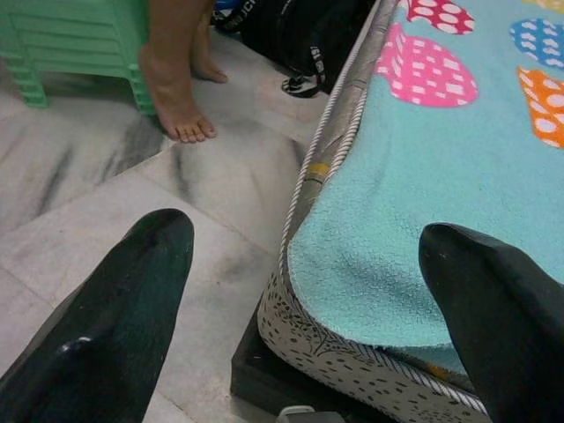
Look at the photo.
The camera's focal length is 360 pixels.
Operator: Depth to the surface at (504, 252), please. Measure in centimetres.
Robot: It's about 7.5 cm away.
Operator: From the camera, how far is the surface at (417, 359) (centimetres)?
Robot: About 24.1 cm.
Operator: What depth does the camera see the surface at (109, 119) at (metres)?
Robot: Around 0.882 m.
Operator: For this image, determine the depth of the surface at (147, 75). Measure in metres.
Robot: The surface at (147, 75) sits about 0.775 m away.
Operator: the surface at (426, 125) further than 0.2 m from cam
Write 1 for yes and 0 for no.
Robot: 1
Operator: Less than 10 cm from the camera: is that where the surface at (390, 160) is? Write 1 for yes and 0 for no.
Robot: 0
